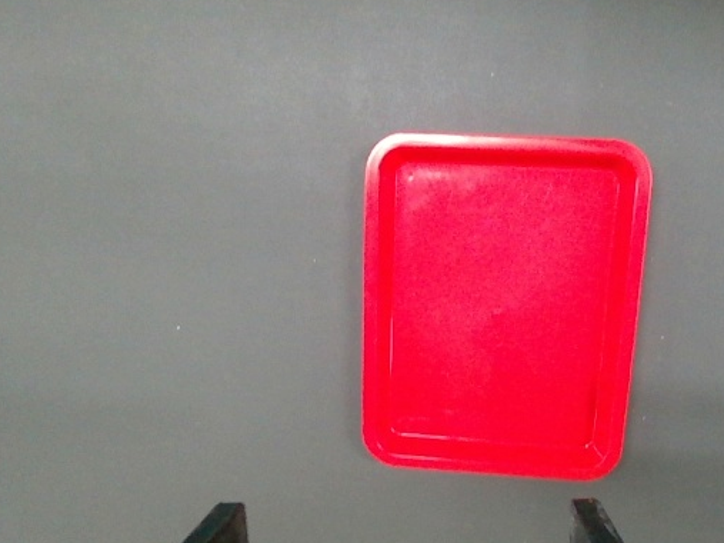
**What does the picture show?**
An empty red tray lies on a plain grey surface, with the tips of two dark gripper fingers at the bottom edge.

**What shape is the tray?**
It is a rectangle with rounded corners.

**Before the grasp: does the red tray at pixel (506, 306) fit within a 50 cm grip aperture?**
yes

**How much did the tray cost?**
Can't tell from the photo.

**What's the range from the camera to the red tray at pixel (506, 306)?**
55.9 cm

